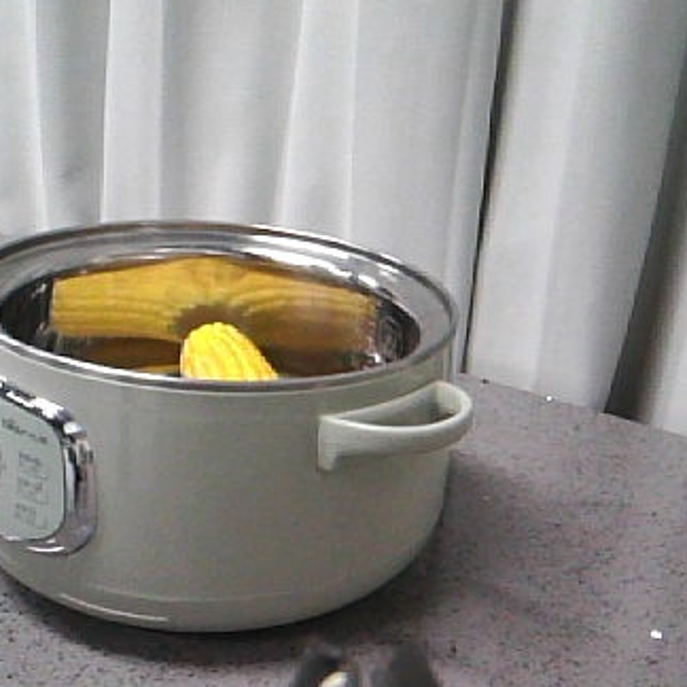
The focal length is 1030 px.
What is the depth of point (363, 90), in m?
0.751
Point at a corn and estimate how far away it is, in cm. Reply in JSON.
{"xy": [230, 348], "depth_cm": 53.2}
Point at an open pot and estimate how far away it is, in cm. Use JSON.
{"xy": [200, 461], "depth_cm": 41.4}
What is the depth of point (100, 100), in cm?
93.5
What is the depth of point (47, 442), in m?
0.418
